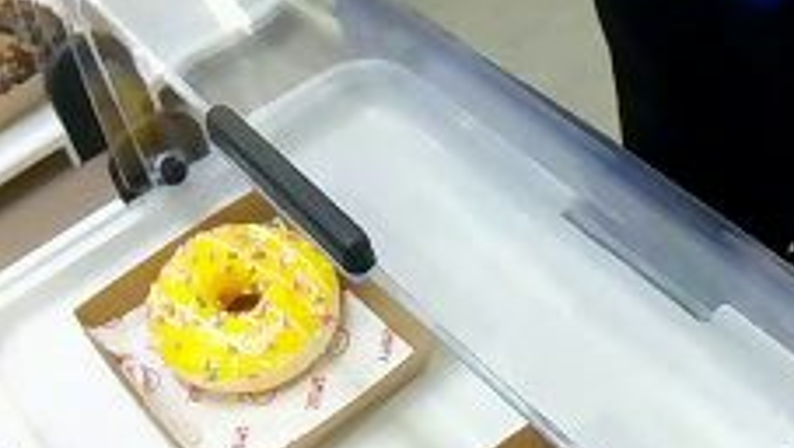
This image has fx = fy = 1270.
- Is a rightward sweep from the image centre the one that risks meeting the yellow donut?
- no
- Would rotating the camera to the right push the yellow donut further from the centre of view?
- yes
